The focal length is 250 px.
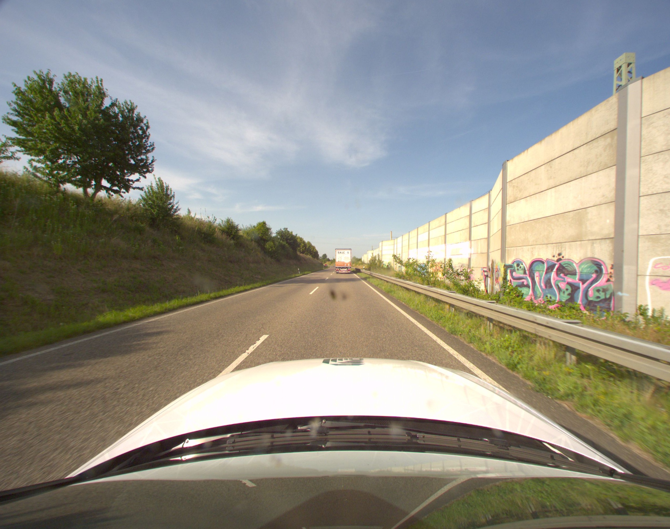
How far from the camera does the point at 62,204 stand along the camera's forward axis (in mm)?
13284

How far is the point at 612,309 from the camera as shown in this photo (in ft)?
21.9

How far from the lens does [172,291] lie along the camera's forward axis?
12836 millimetres

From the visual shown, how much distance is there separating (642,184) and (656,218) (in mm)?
943

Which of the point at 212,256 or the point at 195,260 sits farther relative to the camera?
the point at 212,256

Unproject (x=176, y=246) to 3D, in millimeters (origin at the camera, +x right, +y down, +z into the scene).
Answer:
(-11851, -1217, 18217)

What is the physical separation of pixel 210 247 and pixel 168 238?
593 centimetres

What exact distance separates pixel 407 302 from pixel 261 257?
3230 cm

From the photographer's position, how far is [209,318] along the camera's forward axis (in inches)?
286

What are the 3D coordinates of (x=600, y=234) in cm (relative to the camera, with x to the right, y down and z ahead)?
(766, -84, 735)

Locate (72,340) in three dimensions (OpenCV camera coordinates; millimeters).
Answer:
(-5459, 1555, 5128)

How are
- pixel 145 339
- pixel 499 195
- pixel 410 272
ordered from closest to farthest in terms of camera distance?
pixel 145 339 < pixel 499 195 < pixel 410 272

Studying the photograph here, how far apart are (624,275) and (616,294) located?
564 mm

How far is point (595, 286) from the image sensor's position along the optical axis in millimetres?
7472

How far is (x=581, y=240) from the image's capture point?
26.1 ft

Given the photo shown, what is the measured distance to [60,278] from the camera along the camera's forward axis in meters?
8.94

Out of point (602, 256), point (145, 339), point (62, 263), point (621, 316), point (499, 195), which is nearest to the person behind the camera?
point (145, 339)

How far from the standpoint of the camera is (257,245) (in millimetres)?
42078

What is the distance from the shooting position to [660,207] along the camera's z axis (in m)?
6.15

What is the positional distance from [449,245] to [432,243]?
4.61 m

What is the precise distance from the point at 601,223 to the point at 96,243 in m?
20.0

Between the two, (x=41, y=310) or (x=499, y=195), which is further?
(x=499, y=195)

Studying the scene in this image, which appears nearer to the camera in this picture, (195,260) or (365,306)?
(365,306)
